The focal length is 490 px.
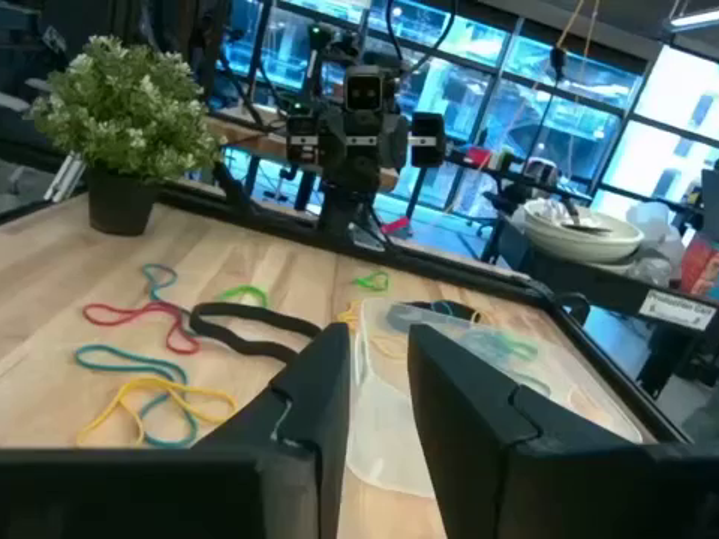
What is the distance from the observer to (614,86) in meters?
3.970

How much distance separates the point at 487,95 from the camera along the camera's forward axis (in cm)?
403.2

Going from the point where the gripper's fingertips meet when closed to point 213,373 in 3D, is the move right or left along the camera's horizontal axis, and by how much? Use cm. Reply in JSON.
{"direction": "left", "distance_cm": 12.4}

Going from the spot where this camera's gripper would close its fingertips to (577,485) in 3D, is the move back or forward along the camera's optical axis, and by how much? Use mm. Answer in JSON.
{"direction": "back", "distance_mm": 60}

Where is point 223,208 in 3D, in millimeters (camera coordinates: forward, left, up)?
(745, 210, 94)

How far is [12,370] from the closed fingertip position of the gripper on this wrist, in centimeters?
32.6

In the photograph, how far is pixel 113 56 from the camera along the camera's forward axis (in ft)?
1.623

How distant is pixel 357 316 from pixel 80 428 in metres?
0.314

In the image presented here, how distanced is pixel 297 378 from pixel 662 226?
60.21 inches

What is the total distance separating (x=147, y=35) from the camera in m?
0.663

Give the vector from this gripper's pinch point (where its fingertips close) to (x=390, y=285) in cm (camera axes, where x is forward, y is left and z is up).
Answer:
(58.8, -3.7, -0.4)

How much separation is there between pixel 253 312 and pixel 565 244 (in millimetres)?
1001

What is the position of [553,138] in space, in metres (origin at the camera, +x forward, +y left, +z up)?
(4.103, -1.613, 1.093)

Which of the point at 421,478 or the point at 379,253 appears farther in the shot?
the point at 379,253

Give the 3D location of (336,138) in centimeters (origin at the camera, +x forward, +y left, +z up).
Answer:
(56.5, 2.7, 15.2)

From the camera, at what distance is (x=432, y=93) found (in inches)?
159.96

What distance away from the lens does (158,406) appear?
0.333m

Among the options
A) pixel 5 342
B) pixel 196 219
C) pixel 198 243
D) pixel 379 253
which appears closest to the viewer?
pixel 5 342

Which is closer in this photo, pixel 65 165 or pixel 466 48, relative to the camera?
pixel 65 165

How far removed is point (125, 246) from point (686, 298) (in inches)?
52.61

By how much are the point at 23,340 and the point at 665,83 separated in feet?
15.801

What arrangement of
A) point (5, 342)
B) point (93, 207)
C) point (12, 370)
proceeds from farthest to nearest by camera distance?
point (93, 207), point (5, 342), point (12, 370)

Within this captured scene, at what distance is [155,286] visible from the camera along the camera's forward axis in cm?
48.8

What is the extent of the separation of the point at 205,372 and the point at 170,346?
0.044 m

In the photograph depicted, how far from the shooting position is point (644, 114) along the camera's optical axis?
4.071 m

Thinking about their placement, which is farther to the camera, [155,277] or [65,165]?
[65,165]

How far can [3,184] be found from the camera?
274.9 cm
